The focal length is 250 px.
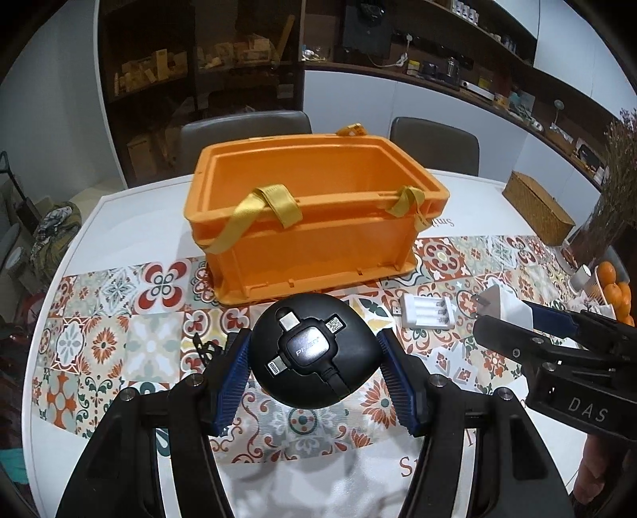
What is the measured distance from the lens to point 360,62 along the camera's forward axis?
3.032 ft

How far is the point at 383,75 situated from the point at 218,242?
38.65 inches

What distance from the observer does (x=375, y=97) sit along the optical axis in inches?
31.27

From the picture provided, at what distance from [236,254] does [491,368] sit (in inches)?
14.29

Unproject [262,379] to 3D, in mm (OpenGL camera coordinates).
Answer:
(-23, -46, -96)

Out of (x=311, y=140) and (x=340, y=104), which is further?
(x=340, y=104)

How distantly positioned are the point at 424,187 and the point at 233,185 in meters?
0.280

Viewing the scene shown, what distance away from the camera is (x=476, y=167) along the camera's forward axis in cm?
66.3

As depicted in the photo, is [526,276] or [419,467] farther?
[526,276]

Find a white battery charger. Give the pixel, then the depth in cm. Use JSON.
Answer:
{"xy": [428, 311], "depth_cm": 30.9}

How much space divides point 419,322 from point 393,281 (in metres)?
0.076

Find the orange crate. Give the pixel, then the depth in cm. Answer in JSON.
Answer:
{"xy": [315, 215], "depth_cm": 23.1}

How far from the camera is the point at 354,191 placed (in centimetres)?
42.2

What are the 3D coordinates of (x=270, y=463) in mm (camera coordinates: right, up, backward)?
(-45, -194, -188)

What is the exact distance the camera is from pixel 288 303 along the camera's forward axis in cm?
10.9

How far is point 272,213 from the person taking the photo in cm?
20.8

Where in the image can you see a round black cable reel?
[313, 351]

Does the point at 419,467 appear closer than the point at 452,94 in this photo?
Yes

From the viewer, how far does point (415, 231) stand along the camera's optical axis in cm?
28.0

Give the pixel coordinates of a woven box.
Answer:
[538, 207]

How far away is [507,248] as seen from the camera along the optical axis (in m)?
0.430
